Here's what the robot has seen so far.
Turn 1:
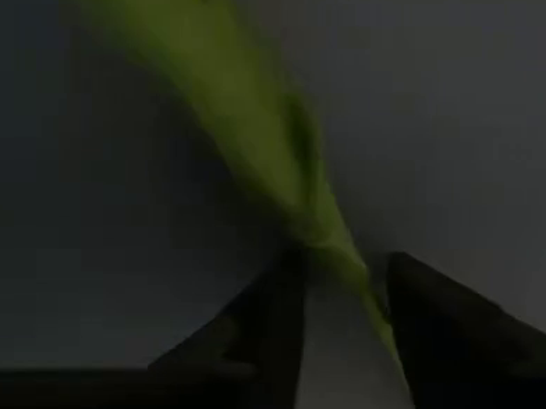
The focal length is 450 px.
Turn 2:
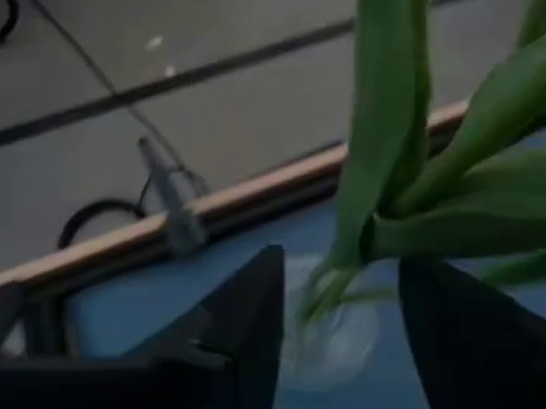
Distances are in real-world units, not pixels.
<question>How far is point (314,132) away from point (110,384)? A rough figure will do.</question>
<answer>1461 millimeters</answer>
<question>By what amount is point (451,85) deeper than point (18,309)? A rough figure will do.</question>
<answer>Point (451,85) is farther by 1220 millimeters.</answer>
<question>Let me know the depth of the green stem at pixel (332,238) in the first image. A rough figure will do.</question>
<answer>Its depth is about 91 millimeters.</answer>
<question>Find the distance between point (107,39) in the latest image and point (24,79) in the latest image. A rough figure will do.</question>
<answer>Roughly 329 millimeters.</answer>
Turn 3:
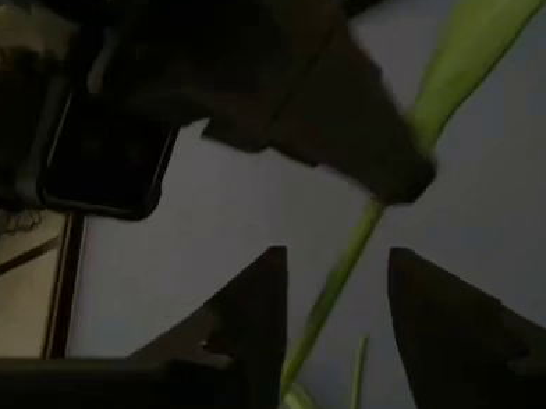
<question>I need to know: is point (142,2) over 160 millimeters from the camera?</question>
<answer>no</answer>
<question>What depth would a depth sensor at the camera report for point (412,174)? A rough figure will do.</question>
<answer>Point (412,174) sits about 102 millimeters away.</answer>
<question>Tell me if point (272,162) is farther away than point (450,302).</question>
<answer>yes</answer>
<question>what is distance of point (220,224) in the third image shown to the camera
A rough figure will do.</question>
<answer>510 millimeters or so.</answer>
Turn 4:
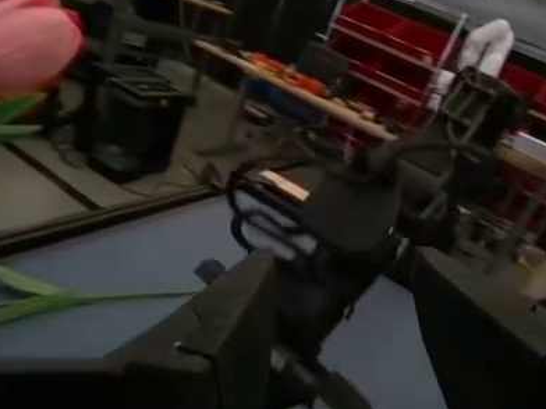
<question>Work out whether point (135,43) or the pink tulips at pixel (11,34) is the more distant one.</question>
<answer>Probably point (135,43).</answer>
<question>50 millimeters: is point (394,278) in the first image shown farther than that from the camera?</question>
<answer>yes</answer>
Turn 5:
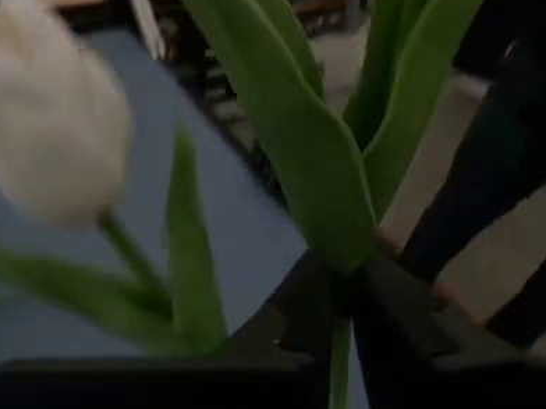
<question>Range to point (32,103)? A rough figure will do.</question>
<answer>Around 92 millimeters.</answer>
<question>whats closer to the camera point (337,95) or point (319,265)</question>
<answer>point (319,265)</answer>
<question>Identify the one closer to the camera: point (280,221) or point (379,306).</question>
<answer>Point (379,306), it seems.</answer>
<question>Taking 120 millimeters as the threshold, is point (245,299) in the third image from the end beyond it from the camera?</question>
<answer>no</answer>
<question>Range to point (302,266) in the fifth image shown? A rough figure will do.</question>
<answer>The depth is 94 millimeters.</answer>
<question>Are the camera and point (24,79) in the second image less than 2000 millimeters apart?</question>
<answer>yes</answer>
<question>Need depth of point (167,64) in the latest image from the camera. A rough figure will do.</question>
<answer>I'd estimate 665 millimeters.</answer>
